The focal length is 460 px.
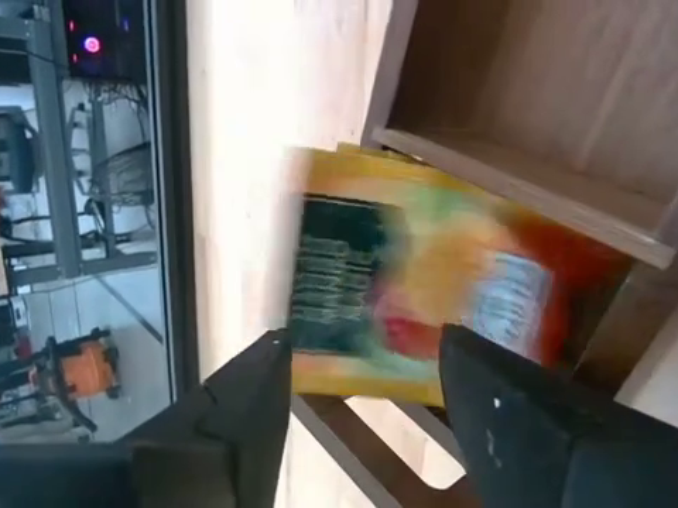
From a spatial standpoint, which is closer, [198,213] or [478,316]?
[478,316]

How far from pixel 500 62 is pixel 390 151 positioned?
0.174ft

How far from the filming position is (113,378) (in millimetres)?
3855

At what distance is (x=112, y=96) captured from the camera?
224.7 cm

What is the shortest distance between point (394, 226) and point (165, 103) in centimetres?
24.1

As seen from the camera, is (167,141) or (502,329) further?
(167,141)

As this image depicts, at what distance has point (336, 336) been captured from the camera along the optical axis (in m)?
0.112

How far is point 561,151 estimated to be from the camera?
0.128 m

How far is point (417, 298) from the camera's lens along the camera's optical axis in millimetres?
111

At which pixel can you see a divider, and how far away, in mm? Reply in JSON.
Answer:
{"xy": [527, 198], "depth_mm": 87}

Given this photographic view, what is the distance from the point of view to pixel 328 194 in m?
0.105

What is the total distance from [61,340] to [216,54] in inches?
162.25

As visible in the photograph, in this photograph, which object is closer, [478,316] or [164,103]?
[478,316]

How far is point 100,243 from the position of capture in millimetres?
2519

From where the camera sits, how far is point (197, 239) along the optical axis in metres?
0.319

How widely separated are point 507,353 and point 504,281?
1.03 inches

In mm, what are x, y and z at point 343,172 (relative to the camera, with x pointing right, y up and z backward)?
(1, 18, -104)

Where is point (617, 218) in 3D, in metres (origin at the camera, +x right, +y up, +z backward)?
(0.049, 0.006, -0.083)
